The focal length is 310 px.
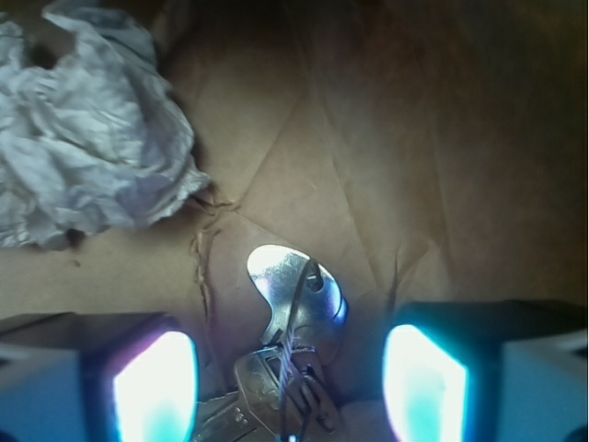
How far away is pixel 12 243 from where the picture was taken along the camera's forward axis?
0.08 meters

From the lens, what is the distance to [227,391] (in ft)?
0.32

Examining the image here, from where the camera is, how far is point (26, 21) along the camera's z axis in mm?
85

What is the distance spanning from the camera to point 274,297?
0.10 metres

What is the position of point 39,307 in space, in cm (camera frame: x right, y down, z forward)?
(-7.4, 2.5, 8.8)

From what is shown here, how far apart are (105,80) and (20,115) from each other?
18 mm

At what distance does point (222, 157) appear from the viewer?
0.10 meters

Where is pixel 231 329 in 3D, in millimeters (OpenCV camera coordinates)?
(-16, 34, 99)

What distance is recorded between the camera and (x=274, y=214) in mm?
102

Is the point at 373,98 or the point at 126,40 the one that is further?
the point at 373,98

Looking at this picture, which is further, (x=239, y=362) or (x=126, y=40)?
(x=239, y=362)

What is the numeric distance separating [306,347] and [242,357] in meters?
0.02

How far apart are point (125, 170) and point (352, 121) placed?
0.07 meters

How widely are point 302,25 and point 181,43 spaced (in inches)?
1.57

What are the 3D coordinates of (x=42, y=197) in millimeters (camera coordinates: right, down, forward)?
(-44, -5, 53)

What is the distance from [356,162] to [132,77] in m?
0.07

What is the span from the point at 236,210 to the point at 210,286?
2.6 cm

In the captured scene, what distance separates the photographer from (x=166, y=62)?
0.306 ft

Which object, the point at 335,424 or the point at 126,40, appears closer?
the point at 126,40

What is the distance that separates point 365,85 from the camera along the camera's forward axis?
96 millimetres

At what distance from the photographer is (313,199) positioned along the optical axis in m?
0.10
